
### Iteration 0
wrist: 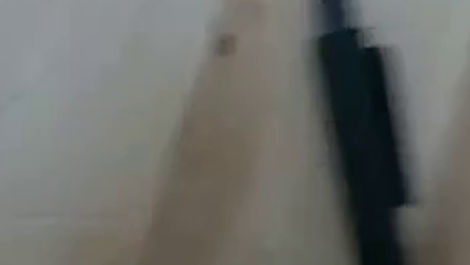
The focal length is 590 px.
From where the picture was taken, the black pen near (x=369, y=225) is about 0.106 metres away.
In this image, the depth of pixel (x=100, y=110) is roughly 0.104 metres.
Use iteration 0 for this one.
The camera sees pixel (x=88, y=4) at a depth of 0.104 metres.
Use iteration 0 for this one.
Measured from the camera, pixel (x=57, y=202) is 0.104 metres away.

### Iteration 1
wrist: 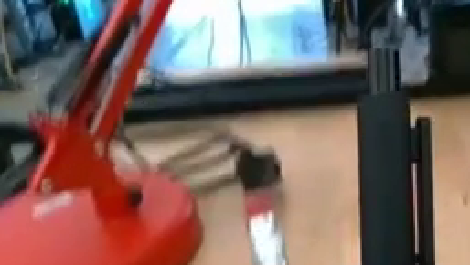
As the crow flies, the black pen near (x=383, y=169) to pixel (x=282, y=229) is 0.285 metres.
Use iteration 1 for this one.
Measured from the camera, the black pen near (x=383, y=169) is 0.097 metres away.
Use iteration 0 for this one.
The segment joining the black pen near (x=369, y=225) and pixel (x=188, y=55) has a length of 0.044 metres.

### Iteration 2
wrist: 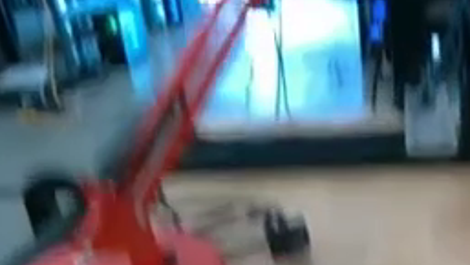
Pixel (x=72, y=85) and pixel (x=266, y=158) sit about 3.825 metres from each other.
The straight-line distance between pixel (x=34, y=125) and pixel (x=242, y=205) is 3.332 metres.

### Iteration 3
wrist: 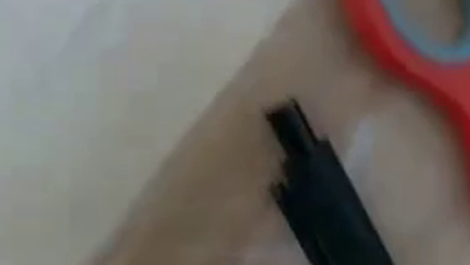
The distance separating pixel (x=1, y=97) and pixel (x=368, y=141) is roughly 0.064 metres.
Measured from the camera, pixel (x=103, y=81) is 0.107 metres away.
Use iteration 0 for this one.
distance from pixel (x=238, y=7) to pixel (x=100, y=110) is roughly 0.029 metres
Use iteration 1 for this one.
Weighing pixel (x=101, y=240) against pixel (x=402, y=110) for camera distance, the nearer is pixel (x=402, y=110).

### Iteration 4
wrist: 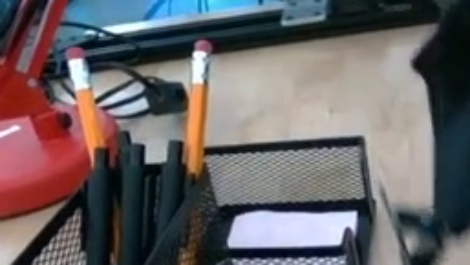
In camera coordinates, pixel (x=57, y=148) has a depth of 0.481 metres.
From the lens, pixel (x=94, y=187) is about 0.244 metres away.

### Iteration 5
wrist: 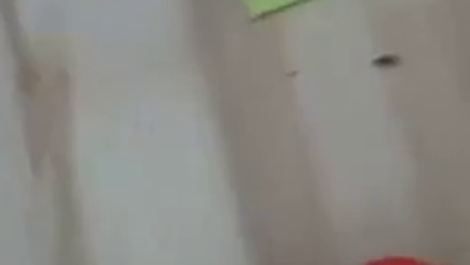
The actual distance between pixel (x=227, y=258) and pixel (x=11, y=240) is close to 0.053 metres.
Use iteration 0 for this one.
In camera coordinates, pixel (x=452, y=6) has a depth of 0.107 metres.
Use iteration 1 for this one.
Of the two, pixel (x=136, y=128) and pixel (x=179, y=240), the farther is pixel (x=136, y=128).
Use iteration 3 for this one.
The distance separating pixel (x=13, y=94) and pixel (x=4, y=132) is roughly 0.007 metres.
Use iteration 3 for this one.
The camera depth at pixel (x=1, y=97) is 0.106 metres.
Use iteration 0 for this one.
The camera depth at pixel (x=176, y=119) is 0.104 metres.
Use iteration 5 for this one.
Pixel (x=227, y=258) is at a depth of 0.146 metres.
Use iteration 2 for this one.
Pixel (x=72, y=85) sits 4.242 metres from the camera.
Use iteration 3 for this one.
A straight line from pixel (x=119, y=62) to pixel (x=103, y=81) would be 0.004 metres long.
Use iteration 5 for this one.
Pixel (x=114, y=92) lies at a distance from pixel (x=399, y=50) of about 0.074 metres.
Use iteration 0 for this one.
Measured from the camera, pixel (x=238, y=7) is 0.105 metres away.
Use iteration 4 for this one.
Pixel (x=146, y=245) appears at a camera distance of 0.235 metres.
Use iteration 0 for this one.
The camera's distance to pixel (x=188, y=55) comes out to 0.104 metres.
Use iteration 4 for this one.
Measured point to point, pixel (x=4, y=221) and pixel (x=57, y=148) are 0.066 metres apart.
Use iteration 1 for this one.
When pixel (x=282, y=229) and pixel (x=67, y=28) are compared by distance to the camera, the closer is pixel (x=282, y=229).
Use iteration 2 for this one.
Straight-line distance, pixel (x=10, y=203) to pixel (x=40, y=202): 2.233 metres.
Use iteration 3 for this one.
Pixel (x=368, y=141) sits 0.113 metres from the camera.
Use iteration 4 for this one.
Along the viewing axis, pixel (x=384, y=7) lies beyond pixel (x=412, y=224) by 0.457 metres.
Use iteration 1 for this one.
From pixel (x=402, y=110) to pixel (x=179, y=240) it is 0.276 metres.
